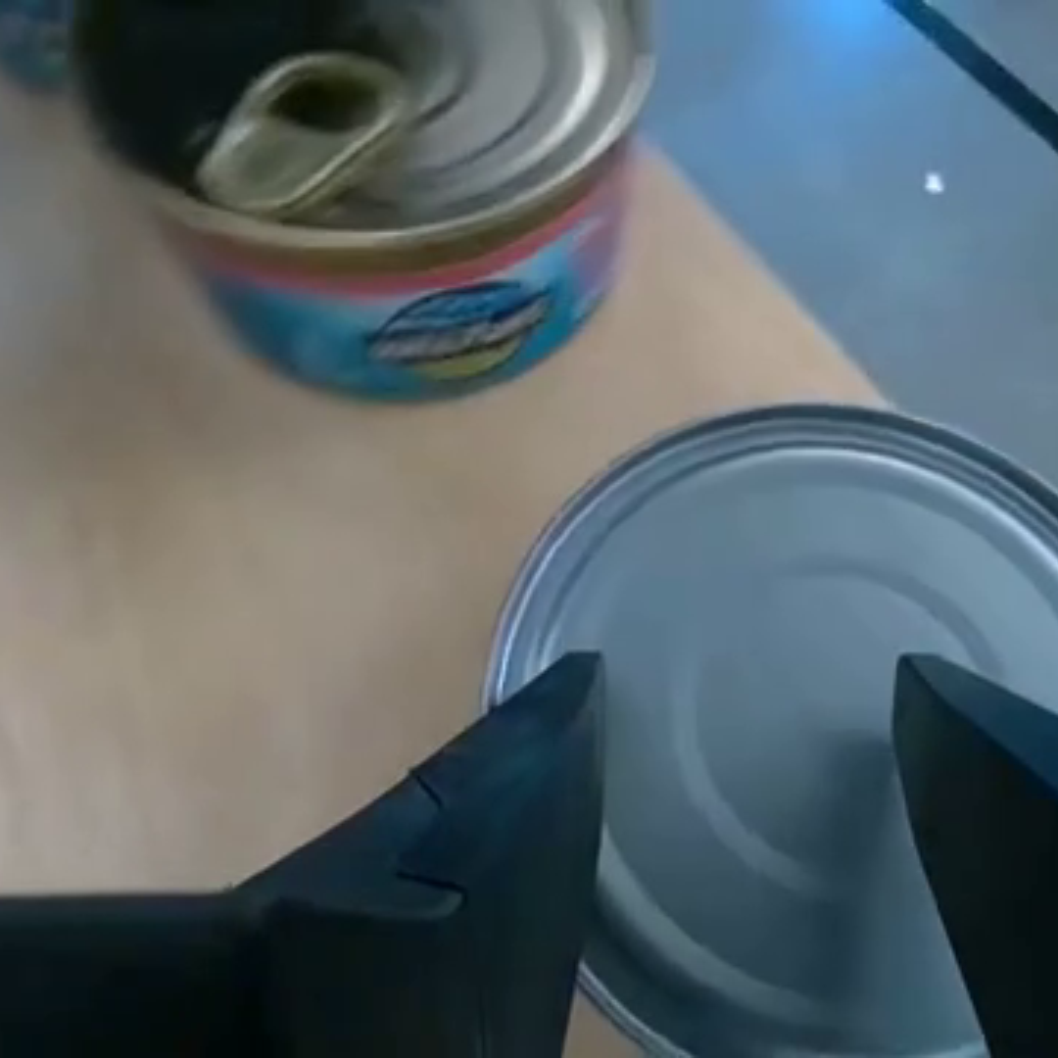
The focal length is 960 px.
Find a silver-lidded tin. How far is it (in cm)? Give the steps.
Location: (809, 542)
Edge pixels: (591, 995), (1027, 474)
Apparent size = sqrt((1027 - 591)^2 + (995 - 474)^2) = 679 px
Real size: about 8.0 cm
Depth = focal length * real size / apparent size = 960 * 8.0 / 679 = 11.3 cm
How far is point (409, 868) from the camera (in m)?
0.061
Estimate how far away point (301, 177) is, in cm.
12.5
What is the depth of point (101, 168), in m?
0.173
